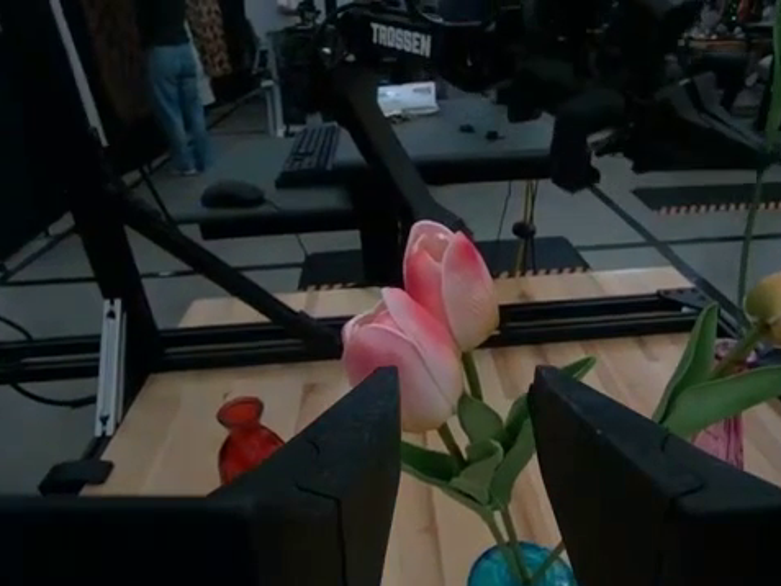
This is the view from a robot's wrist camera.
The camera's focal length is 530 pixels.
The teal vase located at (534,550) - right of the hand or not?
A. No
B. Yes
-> B
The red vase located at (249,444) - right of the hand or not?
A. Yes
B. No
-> B
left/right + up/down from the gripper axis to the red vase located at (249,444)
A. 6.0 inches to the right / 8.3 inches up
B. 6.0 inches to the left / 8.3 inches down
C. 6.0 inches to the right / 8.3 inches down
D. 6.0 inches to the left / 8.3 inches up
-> B
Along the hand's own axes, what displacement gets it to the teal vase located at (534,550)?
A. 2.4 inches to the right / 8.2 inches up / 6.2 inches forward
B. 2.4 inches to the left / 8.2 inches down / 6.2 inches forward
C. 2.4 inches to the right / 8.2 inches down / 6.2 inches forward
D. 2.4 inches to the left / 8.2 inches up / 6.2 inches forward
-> C
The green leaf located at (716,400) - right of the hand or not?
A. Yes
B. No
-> A
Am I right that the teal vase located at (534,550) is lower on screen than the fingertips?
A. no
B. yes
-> B
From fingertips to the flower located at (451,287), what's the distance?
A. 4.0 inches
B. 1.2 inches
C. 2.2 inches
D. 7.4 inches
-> C
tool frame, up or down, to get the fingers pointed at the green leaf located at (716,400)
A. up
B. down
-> B
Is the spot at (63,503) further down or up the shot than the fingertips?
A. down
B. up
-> A
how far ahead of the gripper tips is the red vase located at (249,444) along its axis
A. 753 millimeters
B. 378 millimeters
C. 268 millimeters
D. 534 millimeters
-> C
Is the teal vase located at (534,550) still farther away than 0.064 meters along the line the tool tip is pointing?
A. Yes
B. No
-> A
